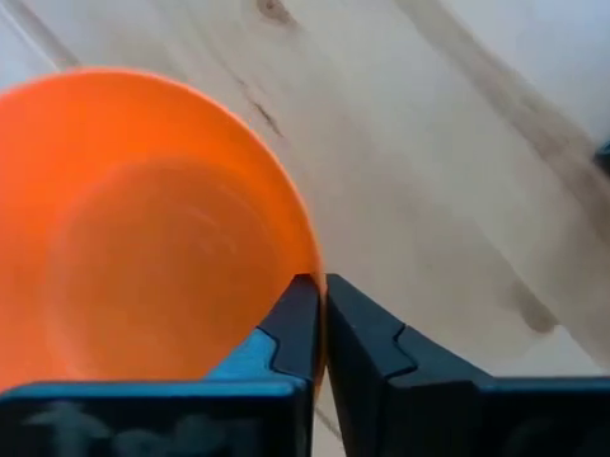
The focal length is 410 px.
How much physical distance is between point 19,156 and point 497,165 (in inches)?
6.17

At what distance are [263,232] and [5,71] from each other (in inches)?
4.54

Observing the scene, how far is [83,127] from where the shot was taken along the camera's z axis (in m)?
0.121

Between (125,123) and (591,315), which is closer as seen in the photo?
(125,123)

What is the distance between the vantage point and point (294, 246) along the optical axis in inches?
5.16

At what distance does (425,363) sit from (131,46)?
147 millimetres

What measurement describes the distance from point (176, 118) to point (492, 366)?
5.33 inches

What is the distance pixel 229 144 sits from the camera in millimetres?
124

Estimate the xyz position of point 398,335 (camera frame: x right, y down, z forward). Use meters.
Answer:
(0.016, 0.019, 0.072)

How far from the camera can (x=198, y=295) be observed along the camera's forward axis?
141 mm

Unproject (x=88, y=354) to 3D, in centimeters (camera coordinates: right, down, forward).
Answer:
(-7.5, 4.4, 14.1)

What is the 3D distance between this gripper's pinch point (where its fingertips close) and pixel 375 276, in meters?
0.044

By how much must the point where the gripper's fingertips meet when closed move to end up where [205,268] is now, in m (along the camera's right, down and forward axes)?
(-0.040, -0.004, 0.031)

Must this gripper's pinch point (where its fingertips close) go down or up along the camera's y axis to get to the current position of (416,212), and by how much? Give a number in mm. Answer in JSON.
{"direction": "up", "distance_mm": 24}

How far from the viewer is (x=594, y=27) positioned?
0.494ft

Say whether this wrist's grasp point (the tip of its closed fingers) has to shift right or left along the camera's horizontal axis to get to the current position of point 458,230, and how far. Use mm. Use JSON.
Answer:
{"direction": "right", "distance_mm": 48}

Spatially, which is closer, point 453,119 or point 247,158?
point 247,158

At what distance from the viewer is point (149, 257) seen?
0.142 m

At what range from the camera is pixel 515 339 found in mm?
149

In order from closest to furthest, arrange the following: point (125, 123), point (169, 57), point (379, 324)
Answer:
point (379, 324)
point (125, 123)
point (169, 57)

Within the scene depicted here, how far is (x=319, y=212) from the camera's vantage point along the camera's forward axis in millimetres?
149

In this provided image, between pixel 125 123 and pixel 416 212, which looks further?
pixel 416 212

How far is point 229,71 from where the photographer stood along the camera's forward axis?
149mm

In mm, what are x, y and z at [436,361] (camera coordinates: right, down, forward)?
(20, 20, 64)

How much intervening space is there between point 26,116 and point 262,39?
82 mm

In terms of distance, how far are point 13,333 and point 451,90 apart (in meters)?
0.169

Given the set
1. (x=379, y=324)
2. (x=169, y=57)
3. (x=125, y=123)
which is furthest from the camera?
(x=169, y=57)
